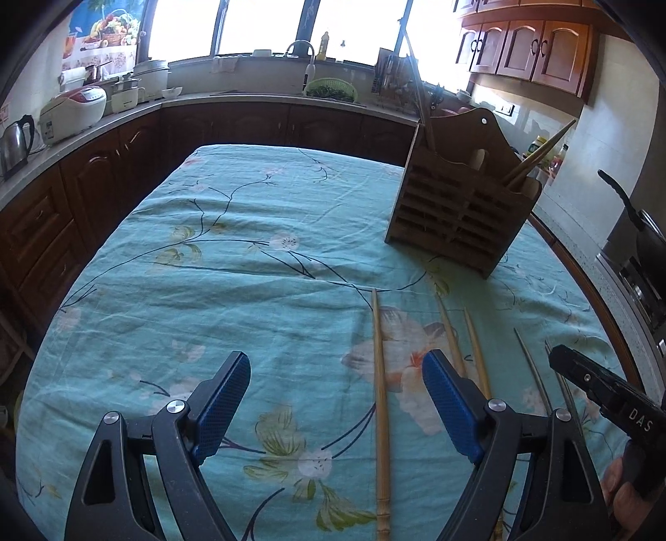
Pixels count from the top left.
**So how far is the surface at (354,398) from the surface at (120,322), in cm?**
It's about 18.9 cm.

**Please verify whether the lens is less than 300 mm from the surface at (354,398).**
Yes

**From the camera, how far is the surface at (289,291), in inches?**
I'd say 8.1 in.

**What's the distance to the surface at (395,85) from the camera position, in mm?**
The depth is 1163 mm.

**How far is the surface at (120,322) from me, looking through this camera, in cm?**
Somewhere near 14.7 cm.

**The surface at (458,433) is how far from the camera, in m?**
It's roughly 0.073 m from the lens.

